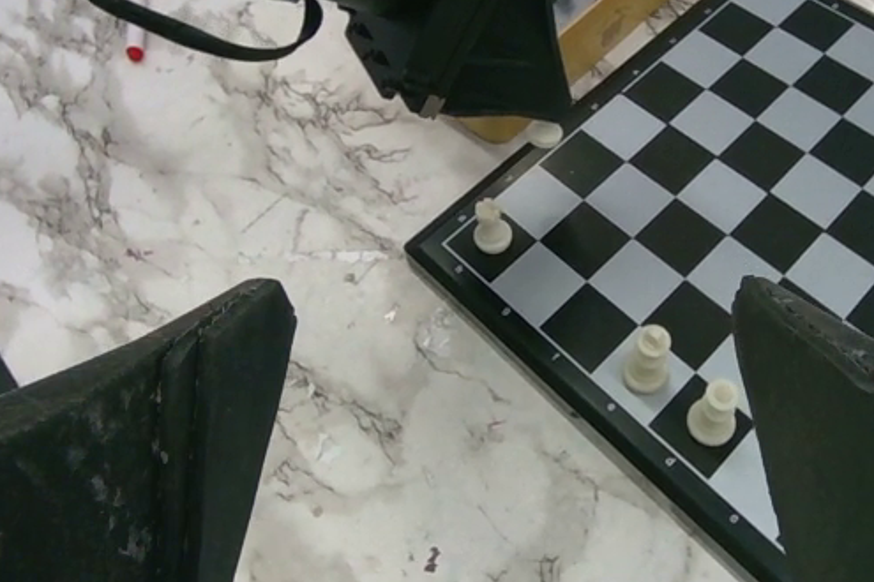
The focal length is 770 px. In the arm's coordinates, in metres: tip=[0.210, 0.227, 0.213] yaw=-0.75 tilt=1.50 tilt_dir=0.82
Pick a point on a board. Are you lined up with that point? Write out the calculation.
Board: pixel (793, 152)
Spot straight below the gripper: (548, 529)
Gap right in the image ~ 0.126 m
Gap up in the image ~ 0.171 m
Image right, in the arm's axes = (cos(yaw), sin(yaw)) = (cos(-0.75), sin(-0.75)) = (0.732, -0.682)
Image up, in the arm's axes = (-sin(yaw), cos(yaw)) = (0.682, 0.732)
Move = gap right * image right + gap up * image up = 0.126 * (0.732, -0.682) + 0.171 * (0.682, 0.732) = (0.209, 0.039) m
Target = tip + move = (0.210, 0.227) + (0.209, 0.039) = (0.419, 0.266) m
Distance to move = sqrt(0.209**2 + 0.039**2) = 0.213 m
Lined up (within 0.02 m)? 0.213 >= 0.02, so no
